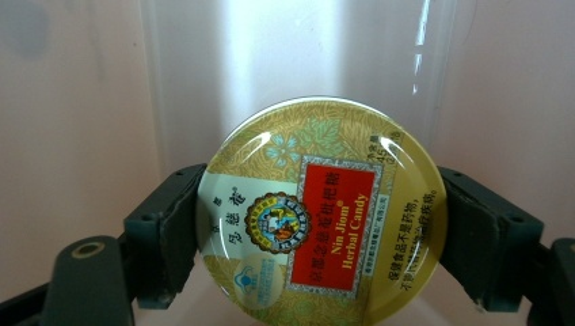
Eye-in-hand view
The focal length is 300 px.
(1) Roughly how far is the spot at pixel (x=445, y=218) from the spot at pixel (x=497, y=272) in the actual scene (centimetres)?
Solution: 1.6 cm.
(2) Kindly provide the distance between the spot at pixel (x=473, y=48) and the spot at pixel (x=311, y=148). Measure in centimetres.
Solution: 11.9 cm.
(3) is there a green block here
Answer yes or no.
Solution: No.
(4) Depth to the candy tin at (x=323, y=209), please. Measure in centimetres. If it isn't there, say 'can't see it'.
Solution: 6.9 cm.
